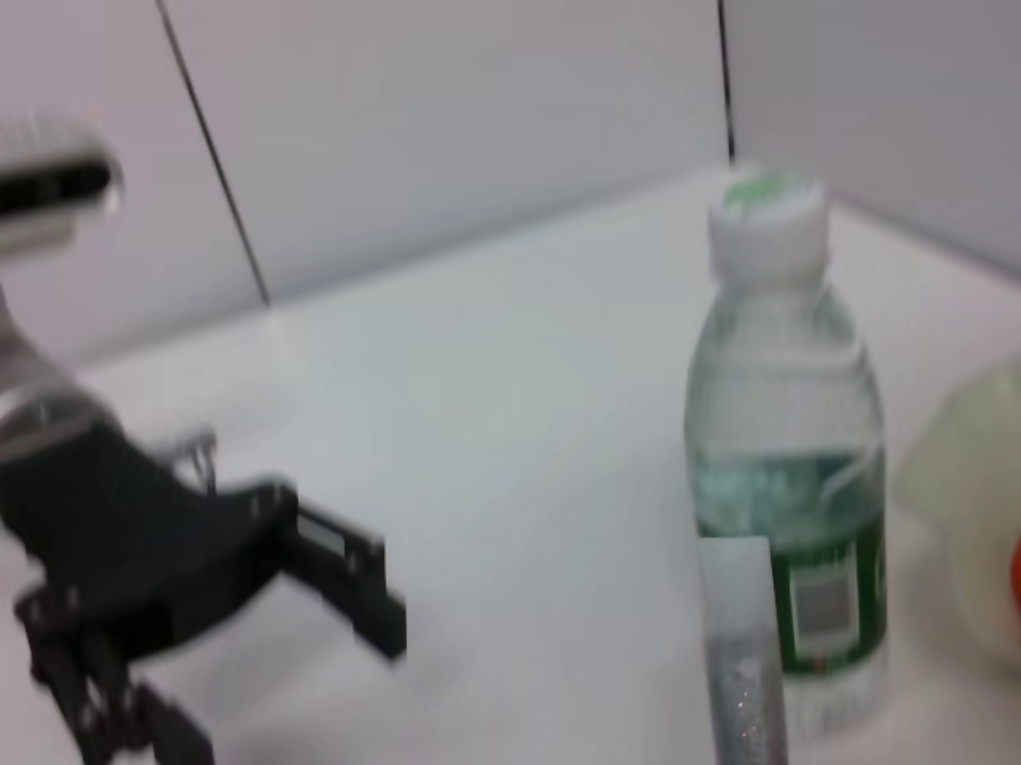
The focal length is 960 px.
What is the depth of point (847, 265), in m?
0.662
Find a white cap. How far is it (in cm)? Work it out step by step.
Location: (771, 219)
Edges: (710, 231), (827, 231)
Span in the image = 827 - 710 = 117 px
True span ~ 3.1 cm
Depth = focal length * true span / span in the image = 960 * 3.1 / 117 = 25.4 cm
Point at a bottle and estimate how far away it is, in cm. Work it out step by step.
Location: (782, 415)
Edges: (689, 463), (883, 452)
Span in the image = sqrt((883 - 689)**2 + (463 - 452)**2) = 194 px
True span ~ 5.6 cm
Depth = focal length * true span / span in the image = 960 * 5.6 / 194 = 27.7 cm
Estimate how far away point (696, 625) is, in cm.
39.2
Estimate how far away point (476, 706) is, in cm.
37.6
